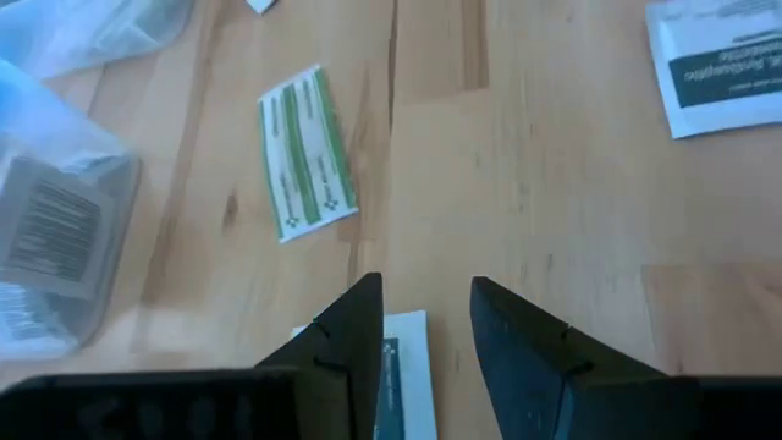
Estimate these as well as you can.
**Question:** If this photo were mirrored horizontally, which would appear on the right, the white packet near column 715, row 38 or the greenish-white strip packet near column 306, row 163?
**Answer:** The greenish-white strip packet.

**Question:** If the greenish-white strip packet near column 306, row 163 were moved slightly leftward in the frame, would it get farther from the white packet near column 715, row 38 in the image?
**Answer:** Yes.

